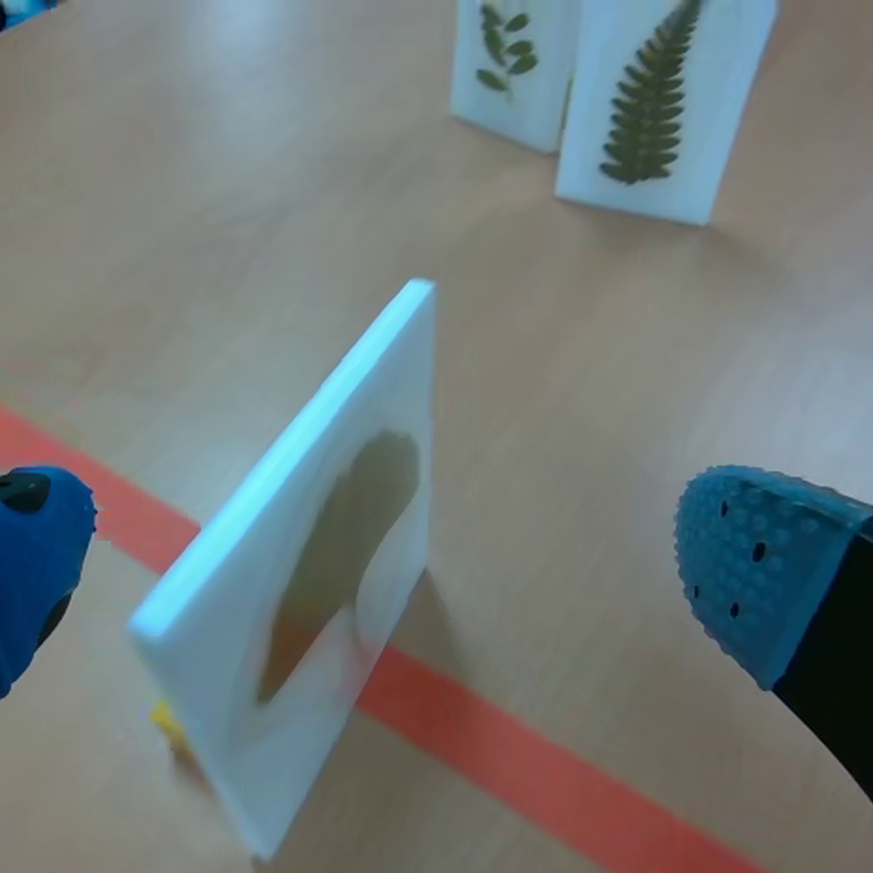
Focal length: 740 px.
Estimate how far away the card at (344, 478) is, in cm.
13.0
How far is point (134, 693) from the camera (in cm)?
19.2
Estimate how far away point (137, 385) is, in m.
0.263
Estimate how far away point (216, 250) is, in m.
0.309
